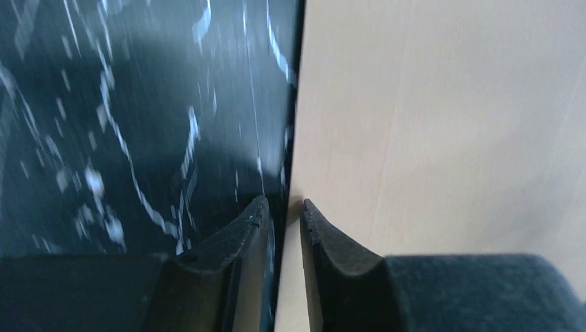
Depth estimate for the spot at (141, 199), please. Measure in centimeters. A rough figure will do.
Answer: About 13 centimeters from the camera.
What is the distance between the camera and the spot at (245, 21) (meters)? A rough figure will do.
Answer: I'd say 0.12 meters.
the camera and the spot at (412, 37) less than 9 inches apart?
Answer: Yes
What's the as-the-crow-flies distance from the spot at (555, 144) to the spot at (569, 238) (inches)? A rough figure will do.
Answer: I'd say 5 inches.
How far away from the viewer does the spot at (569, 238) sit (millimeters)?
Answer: Its depth is about 293 millimeters.
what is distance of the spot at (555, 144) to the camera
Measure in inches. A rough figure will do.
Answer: Maybe 9 inches.
